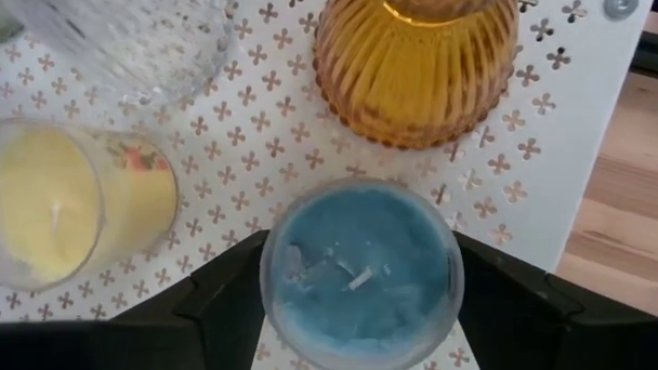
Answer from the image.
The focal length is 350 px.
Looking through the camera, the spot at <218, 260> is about eight centimetres away.
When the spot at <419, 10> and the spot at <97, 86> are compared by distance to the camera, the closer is the spot at <419, 10>.
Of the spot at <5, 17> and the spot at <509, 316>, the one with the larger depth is the spot at <5, 17>.
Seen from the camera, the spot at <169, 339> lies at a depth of five centimetres.
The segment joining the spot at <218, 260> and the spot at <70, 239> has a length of six centimetres.
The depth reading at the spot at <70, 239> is eleven centimetres.
